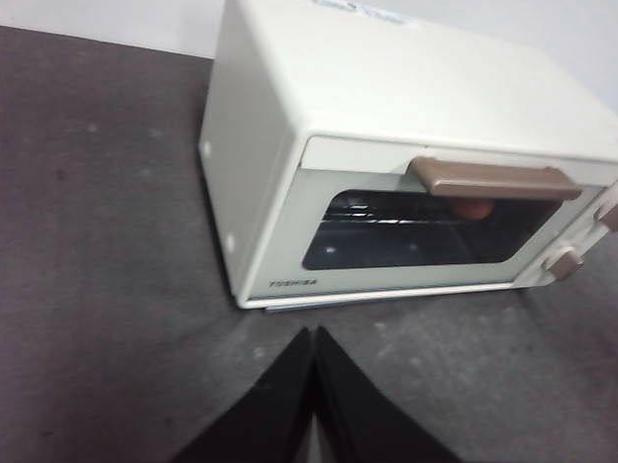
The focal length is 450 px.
- What's the camera depth reading for the oven at pixel 386,141?
- 0.263 m.
- Estimate depth: the surface at 32,408.
- 0.291 m.
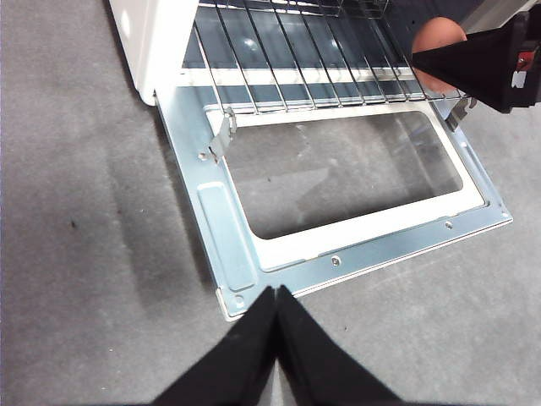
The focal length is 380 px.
- What's the camera depth reading for the egg at pixel 435,43?
- 0.312 m.
- Estimate depth: the lowered door at pixel 254,255.
- 0.240 m.
